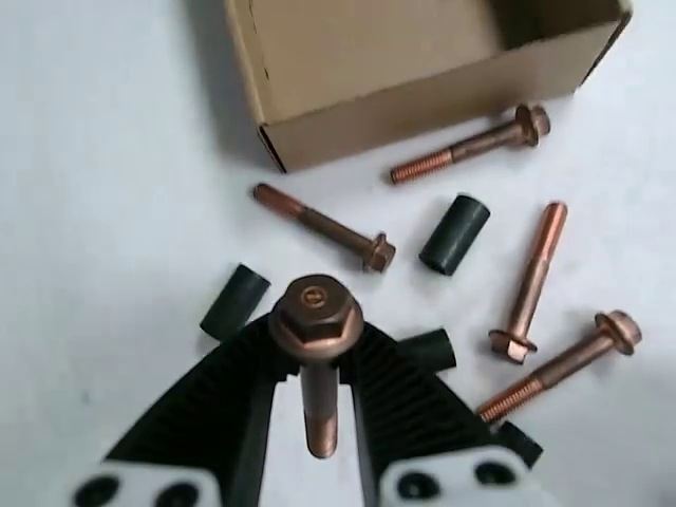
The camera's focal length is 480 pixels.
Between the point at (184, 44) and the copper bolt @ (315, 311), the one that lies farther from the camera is the point at (184, 44).
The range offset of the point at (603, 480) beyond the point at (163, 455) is 11.8 centimetres.
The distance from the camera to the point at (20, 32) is 26.6 centimetres.
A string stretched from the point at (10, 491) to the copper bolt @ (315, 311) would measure 21.0 centimetres.
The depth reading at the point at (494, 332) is 21.0 centimetres.
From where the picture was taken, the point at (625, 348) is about 19.8 centimetres away.
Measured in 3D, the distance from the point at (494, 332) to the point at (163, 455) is 16.2 centimetres.
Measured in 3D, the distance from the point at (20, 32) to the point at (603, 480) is 36.9 centimetres.
